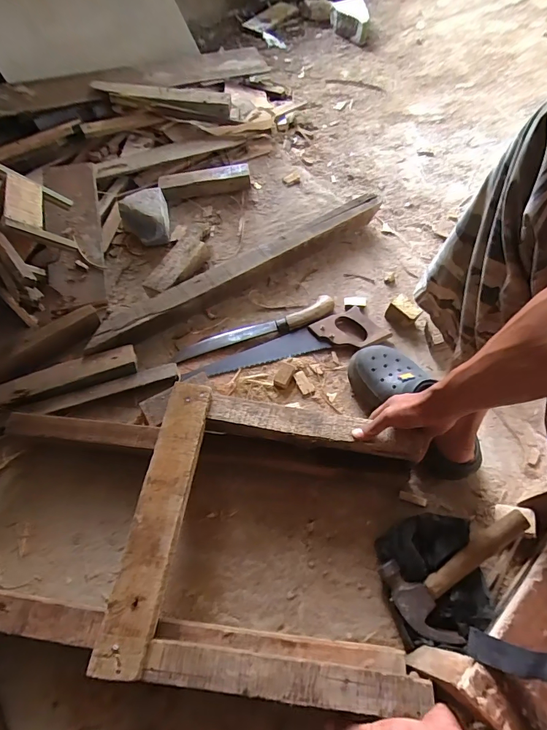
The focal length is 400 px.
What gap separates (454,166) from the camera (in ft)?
4.003

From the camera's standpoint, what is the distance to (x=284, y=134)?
1.208 metres

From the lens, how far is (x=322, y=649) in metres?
0.503

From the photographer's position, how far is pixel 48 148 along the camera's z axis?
1.027 meters

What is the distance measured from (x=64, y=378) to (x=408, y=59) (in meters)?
1.774

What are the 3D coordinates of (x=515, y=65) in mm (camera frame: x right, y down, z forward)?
(967, -1195, 1600)

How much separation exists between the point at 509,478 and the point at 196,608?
546 millimetres

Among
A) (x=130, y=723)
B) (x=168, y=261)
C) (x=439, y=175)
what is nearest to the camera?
(x=130, y=723)

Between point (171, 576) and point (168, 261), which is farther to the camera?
point (168, 261)

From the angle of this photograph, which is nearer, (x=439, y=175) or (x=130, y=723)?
(x=130, y=723)

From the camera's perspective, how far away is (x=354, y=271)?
91.9cm

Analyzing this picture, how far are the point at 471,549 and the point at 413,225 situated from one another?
31.52 inches

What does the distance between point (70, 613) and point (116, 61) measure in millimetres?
1404

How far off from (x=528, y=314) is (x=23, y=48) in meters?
1.344

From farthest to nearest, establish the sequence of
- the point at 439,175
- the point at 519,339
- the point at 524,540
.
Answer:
the point at 439,175 > the point at 524,540 > the point at 519,339

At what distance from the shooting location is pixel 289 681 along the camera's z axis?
1.450ft

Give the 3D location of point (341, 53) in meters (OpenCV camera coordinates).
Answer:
(0.266, -1.225, 1.572)

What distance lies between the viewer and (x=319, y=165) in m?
1.173

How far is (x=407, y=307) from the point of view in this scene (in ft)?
2.674

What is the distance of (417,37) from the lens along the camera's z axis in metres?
1.726

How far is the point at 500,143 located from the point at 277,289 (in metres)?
1.005

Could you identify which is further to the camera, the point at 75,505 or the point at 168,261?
the point at 168,261

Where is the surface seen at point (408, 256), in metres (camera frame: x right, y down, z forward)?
(0.323, -0.260, 0.961)
